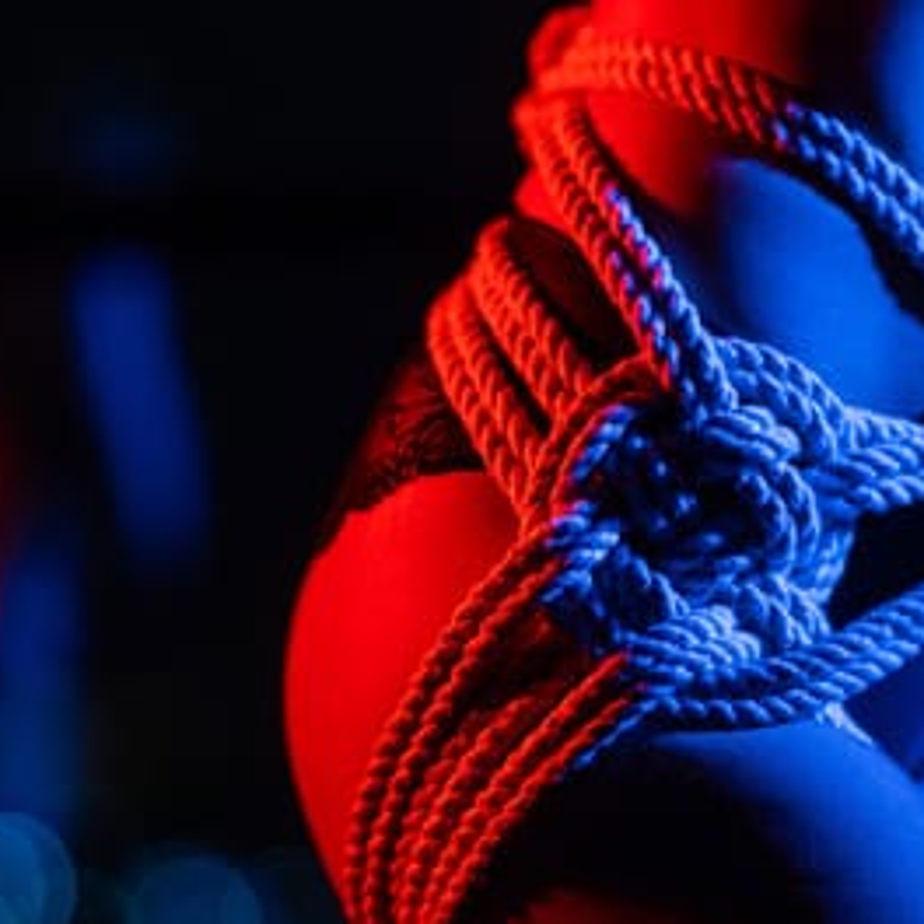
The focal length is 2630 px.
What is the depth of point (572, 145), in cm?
110.8
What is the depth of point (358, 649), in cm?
112.1
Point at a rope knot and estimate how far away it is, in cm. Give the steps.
Pixel: (701, 526)
Endpoints: (593, 652), (820, 386)
Span in pixels = √((820 − 593)² + (652 − 386)²) = 350 px
Physical span ≈ 13.8 cm
Distance = focal length × physical span / span in pixels = 2630 × 13.8 / 350 = 103.7 cm
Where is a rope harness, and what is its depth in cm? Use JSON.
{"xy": [726, 512], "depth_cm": 104.1}
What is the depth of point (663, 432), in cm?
103.4
